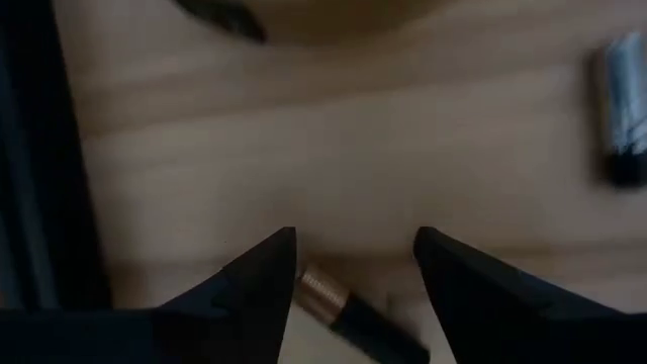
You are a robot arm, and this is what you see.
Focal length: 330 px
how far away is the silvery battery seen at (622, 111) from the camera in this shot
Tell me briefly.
Approximately 98 millimetres.
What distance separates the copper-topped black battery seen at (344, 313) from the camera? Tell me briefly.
The camera is 104 millimetres from the copper-topped black battery seen at (344, 313).
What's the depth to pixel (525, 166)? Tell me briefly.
It's roughly 106 millimetres from the lens.
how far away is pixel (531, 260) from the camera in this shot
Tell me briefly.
The depth is 109 millimetres.
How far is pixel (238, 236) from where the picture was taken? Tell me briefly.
That's 117 millimetres.
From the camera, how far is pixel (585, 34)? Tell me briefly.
Roughly 99 millimetres from the viewpoint.
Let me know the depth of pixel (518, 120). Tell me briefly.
Looks like 104 millimetres.
